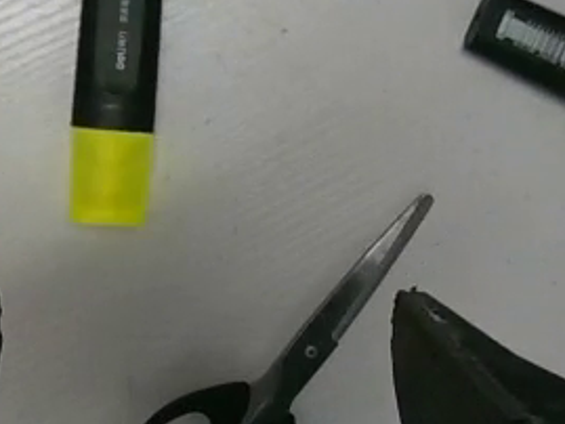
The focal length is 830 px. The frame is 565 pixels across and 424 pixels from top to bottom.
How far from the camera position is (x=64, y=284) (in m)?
0.29

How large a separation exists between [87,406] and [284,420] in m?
0.07

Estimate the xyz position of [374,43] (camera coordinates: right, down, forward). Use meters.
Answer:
(0.032, -0.060, 0.295)

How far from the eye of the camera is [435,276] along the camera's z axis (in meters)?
0.32

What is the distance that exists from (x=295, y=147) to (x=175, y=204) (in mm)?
47

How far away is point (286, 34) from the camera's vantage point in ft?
0.95

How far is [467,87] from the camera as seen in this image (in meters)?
0.30

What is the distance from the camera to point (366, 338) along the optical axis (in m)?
0.31

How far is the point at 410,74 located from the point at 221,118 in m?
0.07

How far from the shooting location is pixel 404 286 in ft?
1.03

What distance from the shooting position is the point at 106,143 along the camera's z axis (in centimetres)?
26.7

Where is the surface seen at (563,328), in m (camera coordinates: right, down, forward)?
(0.109, 0.046, 0.330)

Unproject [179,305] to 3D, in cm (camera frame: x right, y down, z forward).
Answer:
(-3.8, 3.4, 29.8)

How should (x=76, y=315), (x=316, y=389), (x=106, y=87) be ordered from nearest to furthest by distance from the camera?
(x=106, y=87)
(x=76, y=315)
(x=316, y=389)

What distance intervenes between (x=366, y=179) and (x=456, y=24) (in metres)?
0.06

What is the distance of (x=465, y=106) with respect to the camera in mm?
306

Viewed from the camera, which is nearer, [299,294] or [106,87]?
[106,87]

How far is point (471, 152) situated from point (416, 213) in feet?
0.10

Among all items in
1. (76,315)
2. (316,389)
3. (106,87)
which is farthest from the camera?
(316,389)

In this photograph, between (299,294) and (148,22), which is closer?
(148,22)

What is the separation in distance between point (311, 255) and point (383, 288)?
0.101ft

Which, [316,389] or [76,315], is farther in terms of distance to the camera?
[316,389]

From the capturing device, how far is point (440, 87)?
303mm
